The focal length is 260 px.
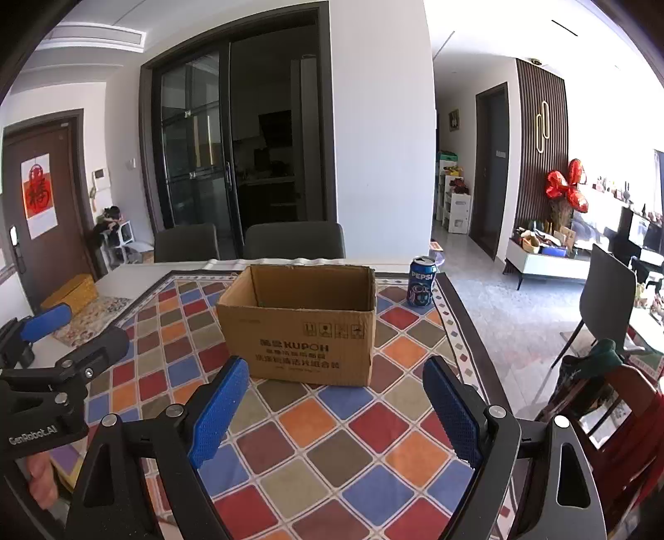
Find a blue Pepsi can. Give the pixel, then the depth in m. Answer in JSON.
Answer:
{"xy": [422, 281], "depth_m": 0.542}

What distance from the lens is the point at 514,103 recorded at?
1.518 meters

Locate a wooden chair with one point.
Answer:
(635,389)

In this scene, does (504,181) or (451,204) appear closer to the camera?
(504,181)

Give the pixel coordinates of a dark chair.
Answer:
(610, 291)

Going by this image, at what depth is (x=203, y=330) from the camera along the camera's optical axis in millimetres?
523

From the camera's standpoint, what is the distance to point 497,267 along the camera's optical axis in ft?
7.776

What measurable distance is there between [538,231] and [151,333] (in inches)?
106.81

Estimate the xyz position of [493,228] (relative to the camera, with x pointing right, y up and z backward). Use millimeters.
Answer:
(1946, 715, -2679)

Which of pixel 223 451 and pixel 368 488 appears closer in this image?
pixel 368 488

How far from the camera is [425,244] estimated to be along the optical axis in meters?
1.541

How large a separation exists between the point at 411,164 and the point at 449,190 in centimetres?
244.5

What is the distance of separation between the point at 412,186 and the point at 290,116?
3.532 ft

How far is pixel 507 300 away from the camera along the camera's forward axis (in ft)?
5.970

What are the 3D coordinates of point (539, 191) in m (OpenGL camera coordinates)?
(1.989, 0.922, -1.784)

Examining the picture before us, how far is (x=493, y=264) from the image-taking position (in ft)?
8.064

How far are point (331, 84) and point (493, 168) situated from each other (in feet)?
7.954

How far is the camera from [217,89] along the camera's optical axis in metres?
1.241

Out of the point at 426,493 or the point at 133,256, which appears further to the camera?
the point at 133,256

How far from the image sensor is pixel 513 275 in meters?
2.212
